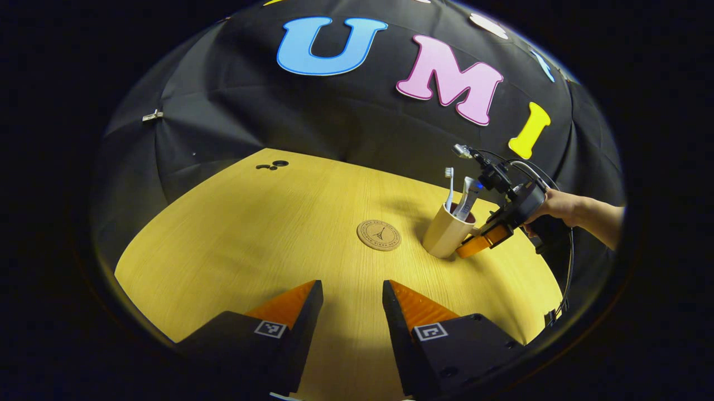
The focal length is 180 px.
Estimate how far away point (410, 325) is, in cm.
7.8
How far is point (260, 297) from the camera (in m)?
0.175
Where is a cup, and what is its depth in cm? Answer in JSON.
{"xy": [444, 231], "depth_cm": 29.5}
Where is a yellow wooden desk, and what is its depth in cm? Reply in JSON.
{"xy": [240, 245], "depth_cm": 23.3}
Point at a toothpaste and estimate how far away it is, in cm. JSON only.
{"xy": [467, 197], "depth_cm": 29.1}
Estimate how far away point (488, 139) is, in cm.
47.9
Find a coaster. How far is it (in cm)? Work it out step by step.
Position in the image: (379, 235)
Endpoints: (357, 226), (399, 244)
Size in pixels = sqrt((399 - 357)^2 + (244 - 226)^2) = 46 px
Physical size: about 9.1 cm
Distance from the camera = focal length * physical size / size in pixels = 180 * 9.1 / 46 = 35.6 cm
